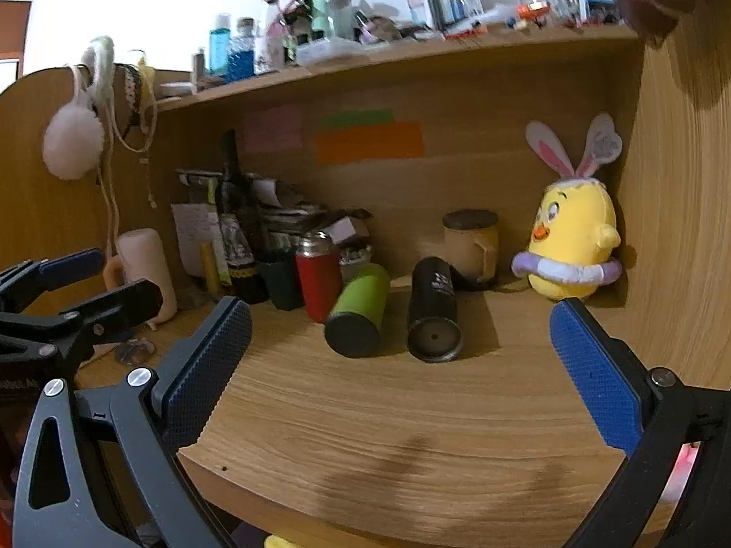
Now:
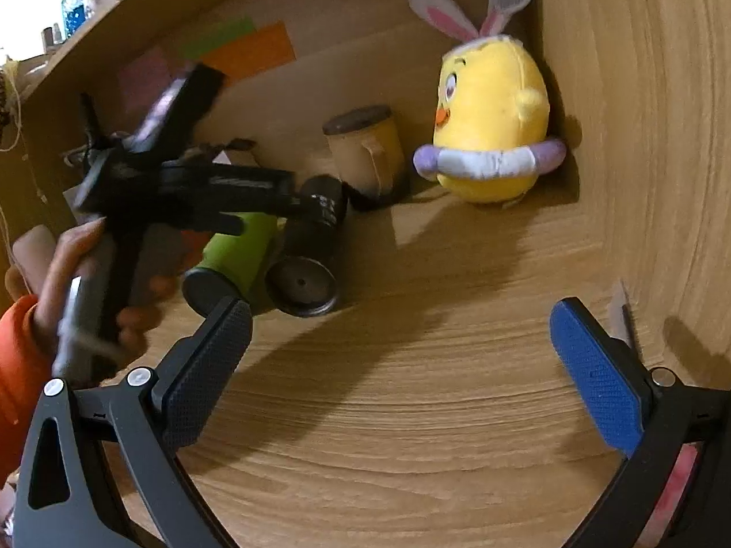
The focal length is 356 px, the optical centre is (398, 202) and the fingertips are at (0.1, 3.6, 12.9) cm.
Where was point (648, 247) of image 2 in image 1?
[669, 343]
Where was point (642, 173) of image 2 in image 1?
[673, 291]
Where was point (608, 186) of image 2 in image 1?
[649, 298]
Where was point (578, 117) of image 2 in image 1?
[635, 247]
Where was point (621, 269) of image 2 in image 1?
[649, 353]
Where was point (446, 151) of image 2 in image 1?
[544, 260]
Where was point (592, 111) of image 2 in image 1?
[648, 247]
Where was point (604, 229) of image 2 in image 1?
[641, 327]
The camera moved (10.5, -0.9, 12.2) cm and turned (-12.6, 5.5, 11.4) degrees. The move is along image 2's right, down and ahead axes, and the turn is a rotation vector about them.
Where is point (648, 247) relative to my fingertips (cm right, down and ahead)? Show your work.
Match in image 1: (669, 343)
Lens distortion: too large to triangulate
Estimated depth: about 17.9 cm
Right of the camera: about 15.5 cm
Down from the camera: about 2.8 cm
From the fingertips = (right, down, depth) - fingertips = (15.5, 2.8, 17.9) - (0.1, 3.6, 12.9) = (15.4, -0.8, 5.0) cm
Would closing now pinch that exact spot? no
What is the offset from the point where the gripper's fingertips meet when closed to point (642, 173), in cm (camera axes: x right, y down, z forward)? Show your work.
Match in image 1: (673, 291)
Lens distortion: too large to triangulate
Estimated depth: about 17.7 cm
Right of the camera: about 14.7 cm
Down from the camera: about -1.7 cm
From the fingertips = (right, down, depth) - fingertips = (14.7, -1.7, 17.7) - (0.1, 3.6, 12.9) = (14.6, -5.3, 4.8) cm
Would closing now pinch that exact spot? no
